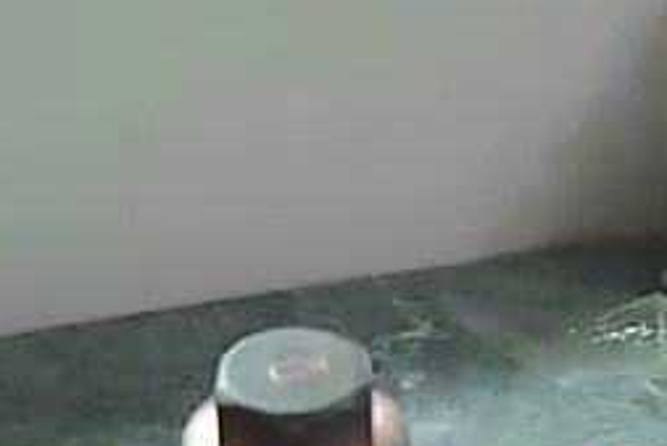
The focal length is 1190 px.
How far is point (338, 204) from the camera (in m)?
0.59
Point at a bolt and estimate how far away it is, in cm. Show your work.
Pixel: (291, 389)
Opposite edges: (214, 402), (370, 402)
Apparent size = 370 - 214 = 156 px
Real size ≈ 1.5 cm
Distance = focal length * real size / apparent size = 1190 * 1.5 / 156 = 11.4 cm
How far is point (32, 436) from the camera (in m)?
0.47
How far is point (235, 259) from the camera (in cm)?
57.9
